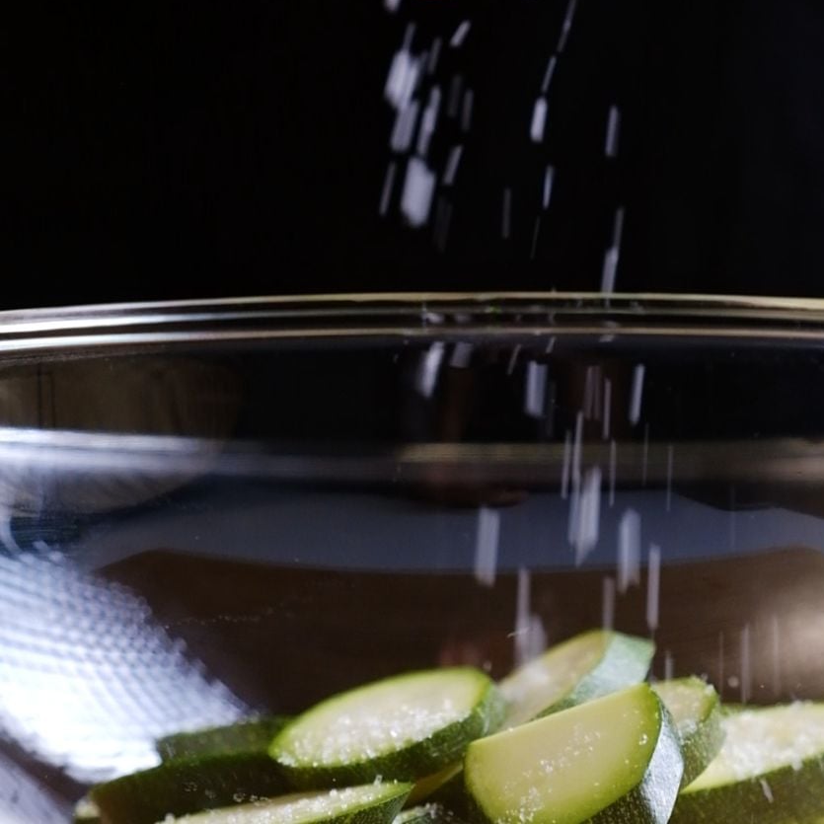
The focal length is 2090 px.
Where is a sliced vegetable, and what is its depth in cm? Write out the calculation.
Location: (390, 728)
Edge pixels: (277, 760), (502, 699)
Size in pixels = √((502 - 277)² + (760 - 699)²) = 233 px
True size ≈ 4.7 cm
Distance from the camera = focal length · true size / size in pixels = 2090 · 4.7 / 233 = 42.2 cm
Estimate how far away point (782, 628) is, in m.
0.439
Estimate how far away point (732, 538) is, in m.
0.450
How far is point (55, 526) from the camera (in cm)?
43.5
